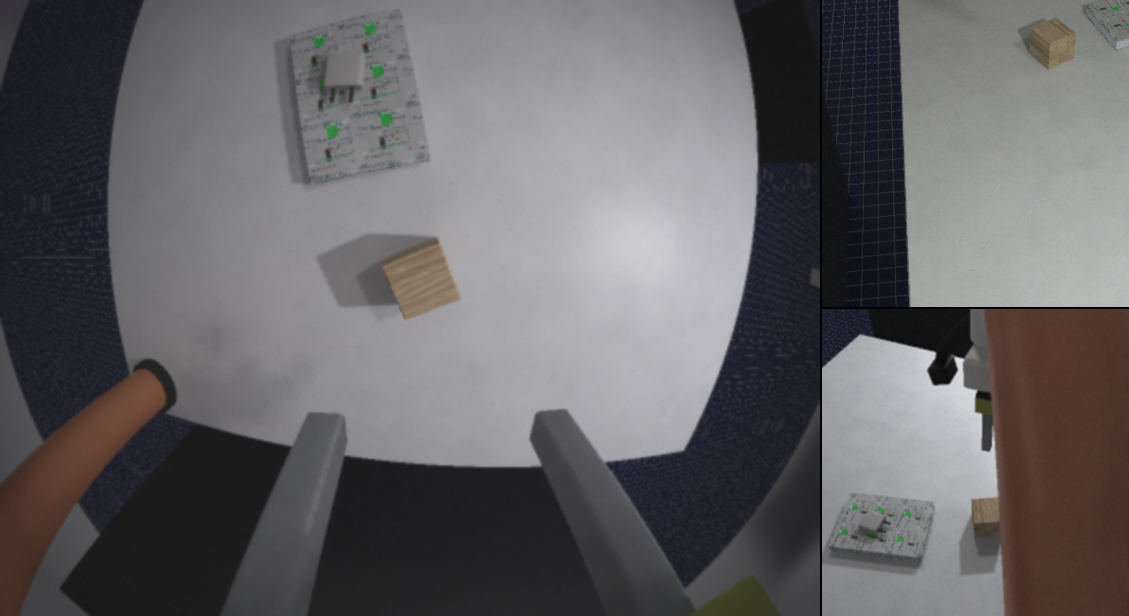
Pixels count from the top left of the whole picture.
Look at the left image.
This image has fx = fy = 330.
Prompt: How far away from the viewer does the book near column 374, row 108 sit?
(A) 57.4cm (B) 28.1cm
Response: B

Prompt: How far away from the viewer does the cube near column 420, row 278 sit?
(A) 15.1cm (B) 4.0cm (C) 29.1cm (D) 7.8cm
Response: C

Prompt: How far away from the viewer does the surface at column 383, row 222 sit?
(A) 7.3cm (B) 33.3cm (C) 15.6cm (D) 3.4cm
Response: B

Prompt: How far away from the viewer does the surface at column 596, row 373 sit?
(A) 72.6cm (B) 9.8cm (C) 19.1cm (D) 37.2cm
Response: D

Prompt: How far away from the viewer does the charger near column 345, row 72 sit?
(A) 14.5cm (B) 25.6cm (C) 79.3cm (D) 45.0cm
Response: B

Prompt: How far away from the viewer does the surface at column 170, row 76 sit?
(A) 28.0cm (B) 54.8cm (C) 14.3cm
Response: A

